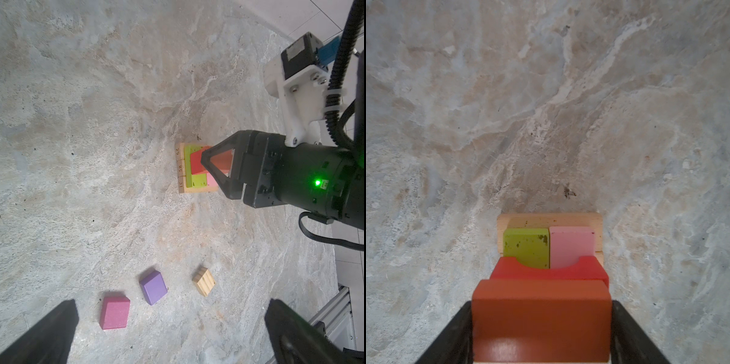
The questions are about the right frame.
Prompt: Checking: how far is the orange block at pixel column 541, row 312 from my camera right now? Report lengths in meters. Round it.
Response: 0.08 m

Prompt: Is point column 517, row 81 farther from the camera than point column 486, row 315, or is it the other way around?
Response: point column 517, row 81

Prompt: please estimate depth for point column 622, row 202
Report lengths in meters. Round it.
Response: 0.16 m

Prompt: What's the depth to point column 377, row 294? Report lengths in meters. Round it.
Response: 0.15 m

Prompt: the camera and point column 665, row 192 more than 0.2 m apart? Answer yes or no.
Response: no

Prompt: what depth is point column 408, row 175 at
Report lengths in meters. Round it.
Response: 0.15 m

